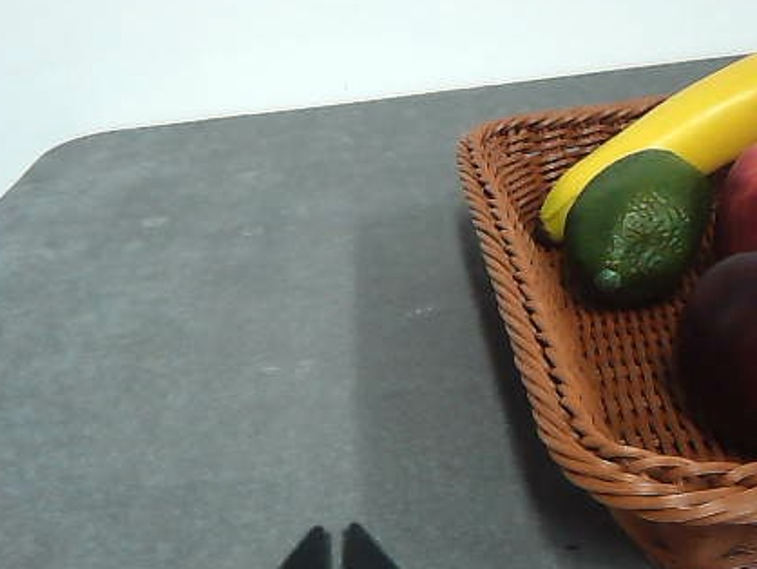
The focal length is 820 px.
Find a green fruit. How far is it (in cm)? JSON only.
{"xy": [636, 223], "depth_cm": 33.5}
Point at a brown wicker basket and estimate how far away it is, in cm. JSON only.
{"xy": [716, 515], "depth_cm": 20.0}
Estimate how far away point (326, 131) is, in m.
0.66
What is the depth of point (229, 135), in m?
0.68
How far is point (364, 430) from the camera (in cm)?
33.1
